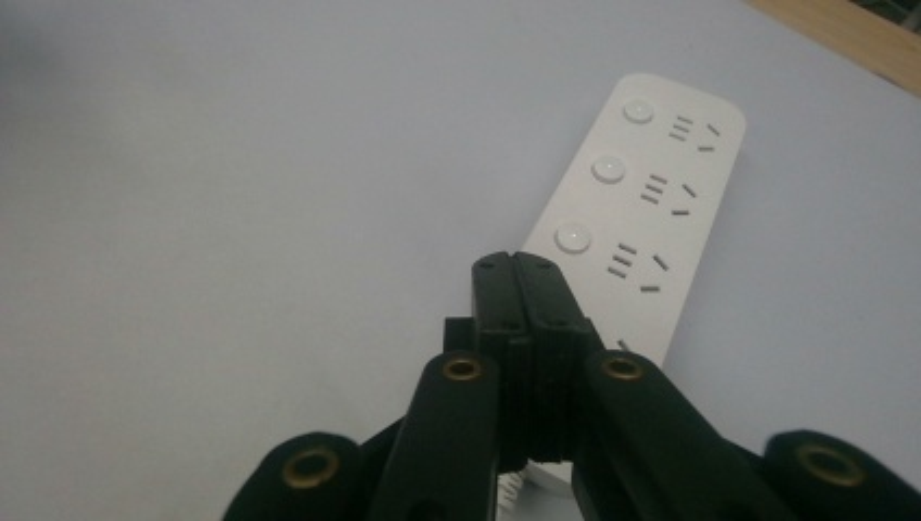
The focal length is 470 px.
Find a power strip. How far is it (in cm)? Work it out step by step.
Location: (624, 222)
Opposite edges: (560, 185), (707, 238)
Apparent span = √((707 − 560)² + (238 − 185)²) = 156 px
Real span ≈ 6.5 cm
Depth = focal length × real span / apparent span = 470 × 6.5 / 156 = 19.6 cm
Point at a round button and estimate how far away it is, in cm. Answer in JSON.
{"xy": [574, 235], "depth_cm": 19.6}
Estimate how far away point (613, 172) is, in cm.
21.2
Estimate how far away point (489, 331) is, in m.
0.076
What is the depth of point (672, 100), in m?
0.236
